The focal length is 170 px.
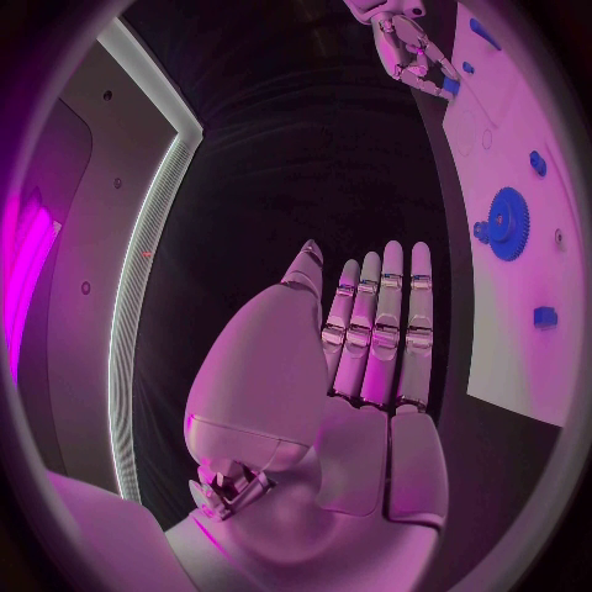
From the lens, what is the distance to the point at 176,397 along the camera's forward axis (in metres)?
0.741

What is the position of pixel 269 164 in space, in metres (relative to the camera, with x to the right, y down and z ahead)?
(-0.149, -0.541, 0.750)

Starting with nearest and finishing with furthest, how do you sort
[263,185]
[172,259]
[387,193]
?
[387,193] → [263,185] → [172,259]

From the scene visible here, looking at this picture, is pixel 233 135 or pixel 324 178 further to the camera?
pixel 233 135

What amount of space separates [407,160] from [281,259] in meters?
0.629

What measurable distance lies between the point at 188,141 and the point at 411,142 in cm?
167.6

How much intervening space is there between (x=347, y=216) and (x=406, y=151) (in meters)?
0.392

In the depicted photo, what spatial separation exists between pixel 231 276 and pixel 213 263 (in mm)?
144

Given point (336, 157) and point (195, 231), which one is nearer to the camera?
point (336, 157)

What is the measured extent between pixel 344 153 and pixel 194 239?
89.0 cm

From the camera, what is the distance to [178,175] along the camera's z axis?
1079 mm

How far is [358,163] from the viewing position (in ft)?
1.944

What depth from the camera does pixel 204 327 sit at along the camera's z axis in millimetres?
732

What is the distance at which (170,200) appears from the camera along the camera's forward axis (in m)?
1.082

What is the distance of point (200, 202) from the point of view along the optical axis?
915mm

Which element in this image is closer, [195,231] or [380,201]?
[380,201]

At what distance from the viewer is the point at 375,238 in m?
0.530

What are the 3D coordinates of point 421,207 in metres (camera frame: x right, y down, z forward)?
(0.448, -0.261, 0.484)

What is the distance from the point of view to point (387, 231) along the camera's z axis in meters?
0.518

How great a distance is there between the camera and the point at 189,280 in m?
0.822

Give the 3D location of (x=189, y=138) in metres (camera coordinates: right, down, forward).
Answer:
(-0.981, -1.136, 1.054)

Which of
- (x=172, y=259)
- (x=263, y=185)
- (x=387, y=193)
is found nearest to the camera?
(x=387, y=193)

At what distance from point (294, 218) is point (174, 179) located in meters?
1.242
